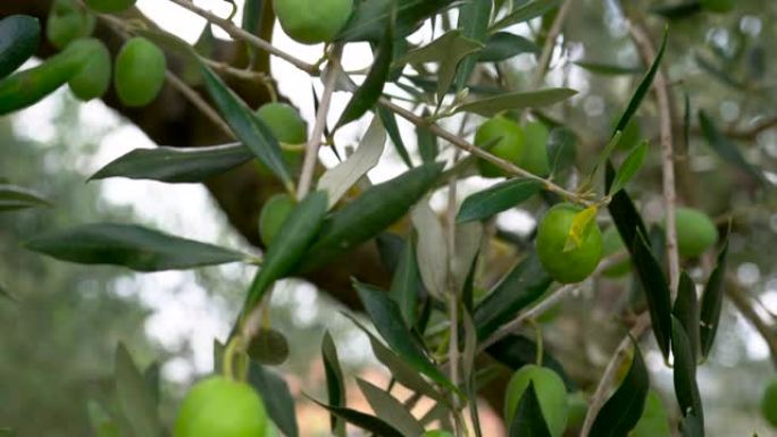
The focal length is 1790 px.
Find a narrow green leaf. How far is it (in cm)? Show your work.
Pixel: (128, 249)
Endpoints: (28, 242), (244, 258)
Size in pixels = √((244 − 28)² + (258 − 242)²) = 217 px
Real size ≈ 5.5 cm
Distance from the camera = focal length × real size / size in pixels = 1790 × 5.5 / 217 = 45.4 cm
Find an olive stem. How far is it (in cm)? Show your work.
Pixel: (665, 151)
Endpoints: (640, 24), (676, 292)
Size in pixels = √((676 − 640)² + (292 − 24)²) = 270 px
Real size ≈ 9.7 cm
Distance from the camera = focal length × real size / size in pixels = 1790 × 9.7 / 270 = 64.3 cm
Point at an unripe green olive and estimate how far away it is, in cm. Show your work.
Pixel: (558, 242)
Endpoints: (551, 208), (581, 279)
Size in pixels = √((581 − 551)² + (279 − 208)²) = 77 px
Real size ≈ 2.1 cm
Distance from the camera = focal length × real size / size in pixels = 1790 × 2.1 / 77 = 48.8 cm
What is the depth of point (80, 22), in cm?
63.1
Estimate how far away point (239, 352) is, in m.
0.393
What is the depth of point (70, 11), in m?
0.628
